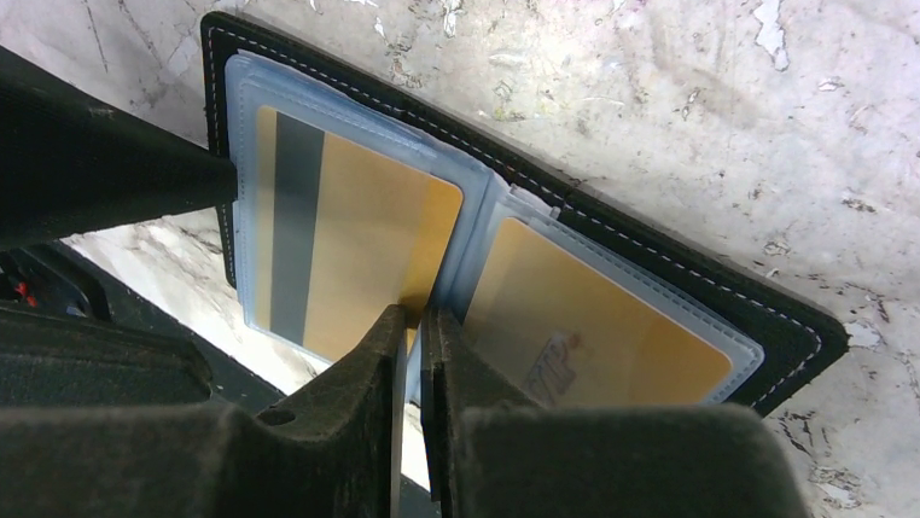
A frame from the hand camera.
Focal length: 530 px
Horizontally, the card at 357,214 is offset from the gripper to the left.
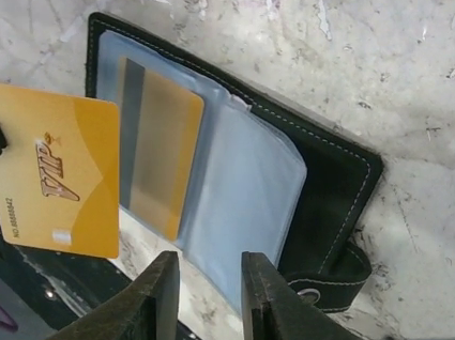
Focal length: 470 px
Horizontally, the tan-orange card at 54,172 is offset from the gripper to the left.
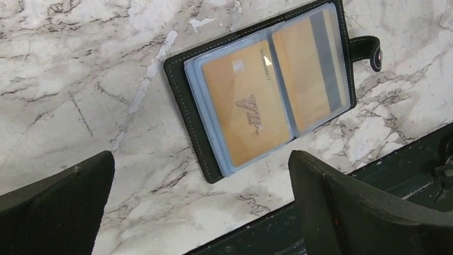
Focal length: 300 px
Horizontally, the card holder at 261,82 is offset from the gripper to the right.
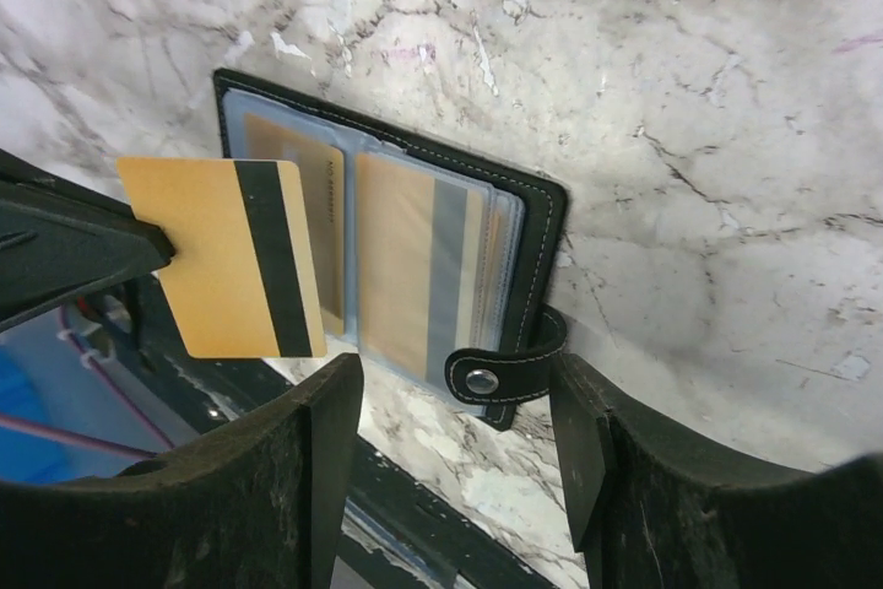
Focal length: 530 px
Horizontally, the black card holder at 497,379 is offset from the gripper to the right.
